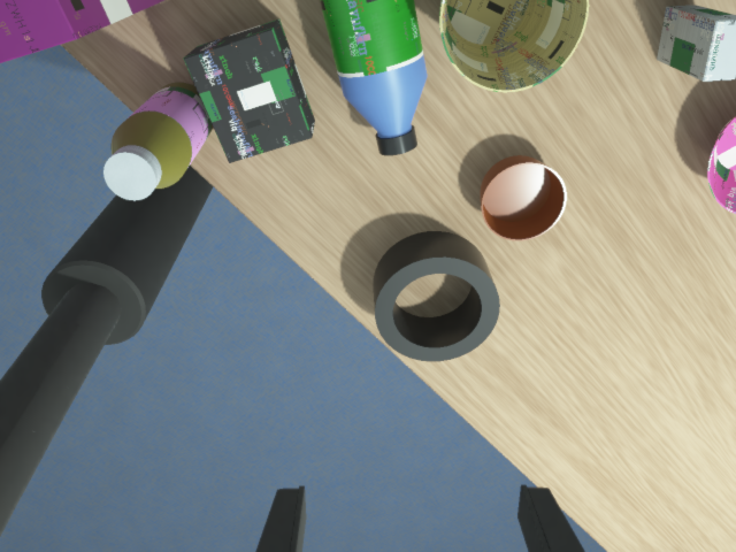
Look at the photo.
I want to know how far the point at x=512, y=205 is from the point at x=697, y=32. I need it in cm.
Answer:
18.0cm
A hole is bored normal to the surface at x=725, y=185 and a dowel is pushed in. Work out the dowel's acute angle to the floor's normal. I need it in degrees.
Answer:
57°
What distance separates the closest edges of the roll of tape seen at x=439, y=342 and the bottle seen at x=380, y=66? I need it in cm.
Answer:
9.0cm
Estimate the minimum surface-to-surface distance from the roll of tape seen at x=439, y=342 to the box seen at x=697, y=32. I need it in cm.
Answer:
20.1cm
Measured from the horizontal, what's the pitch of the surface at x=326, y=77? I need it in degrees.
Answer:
0°
